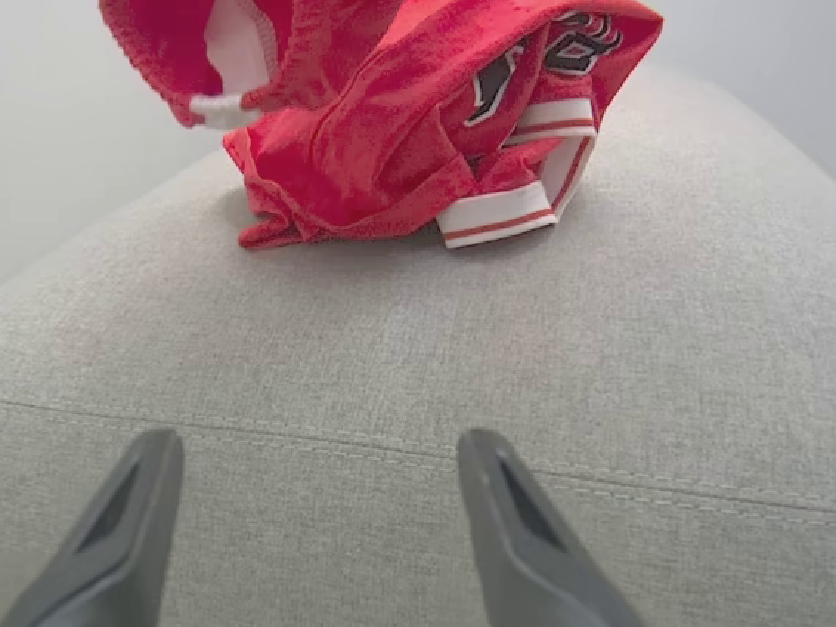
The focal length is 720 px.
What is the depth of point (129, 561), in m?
0.081
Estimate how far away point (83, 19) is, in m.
0.876
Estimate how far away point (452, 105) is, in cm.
32.7
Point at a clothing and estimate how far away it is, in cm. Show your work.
Position in the image: (455, 132)
Endpoints: (229, 152), (623, 82)
Size in pixels = sqrt((623 - 229)^2 + (152 - 82)^2) = 400 px
Physical size: about 20.6 cm
Depth = focal length * physical size / size in pixels = 720 * 20.6 / 400 = 37.1 cm
